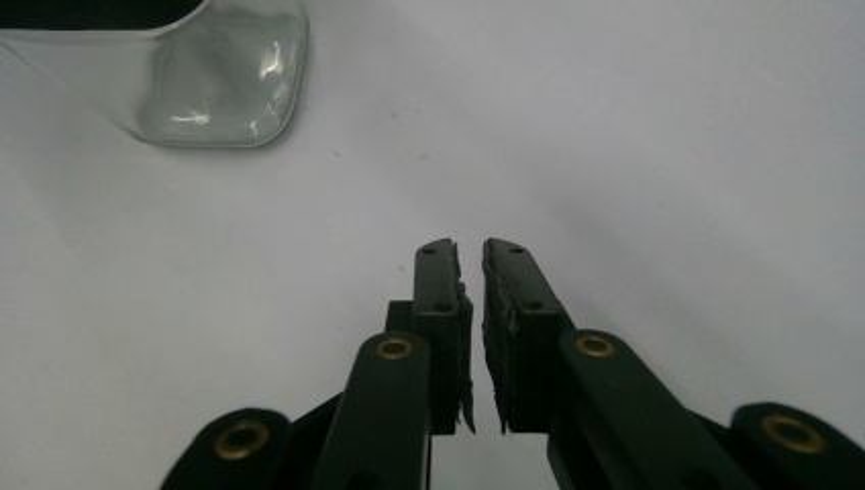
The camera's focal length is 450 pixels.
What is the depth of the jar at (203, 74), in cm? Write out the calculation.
True span ≈ 11.1 cm
Edges: (47, 74), (300, 74)
Apparent span = 300 − 47 = 253 px
Distance from the camera = focal length × true span ÷ apparent span = 450 × 11.1 ÷ 253 = 19.7 cm
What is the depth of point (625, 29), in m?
0.185
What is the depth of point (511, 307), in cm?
7.4
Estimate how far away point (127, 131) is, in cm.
17.9
